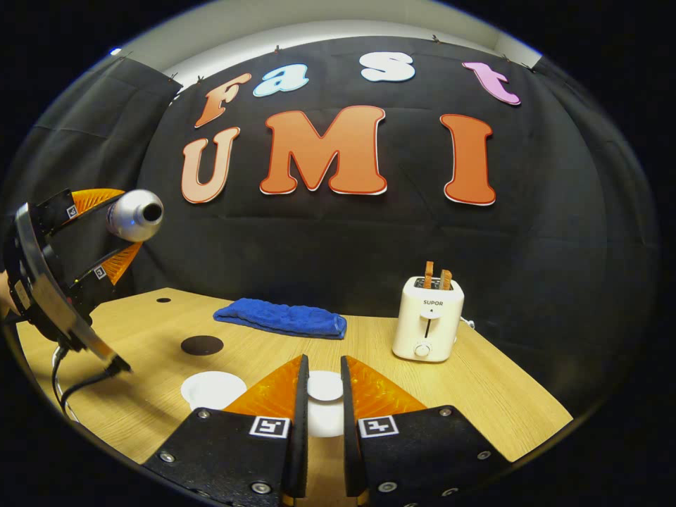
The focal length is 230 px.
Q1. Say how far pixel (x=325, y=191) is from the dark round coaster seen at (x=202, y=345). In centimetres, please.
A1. 56.8

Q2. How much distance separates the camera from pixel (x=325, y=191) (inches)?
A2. 24.9

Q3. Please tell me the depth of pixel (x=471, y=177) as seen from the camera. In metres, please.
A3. 0.494

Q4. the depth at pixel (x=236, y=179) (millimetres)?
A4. 693

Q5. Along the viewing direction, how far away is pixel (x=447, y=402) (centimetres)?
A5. 25.2

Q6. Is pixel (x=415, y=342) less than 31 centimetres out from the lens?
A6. No

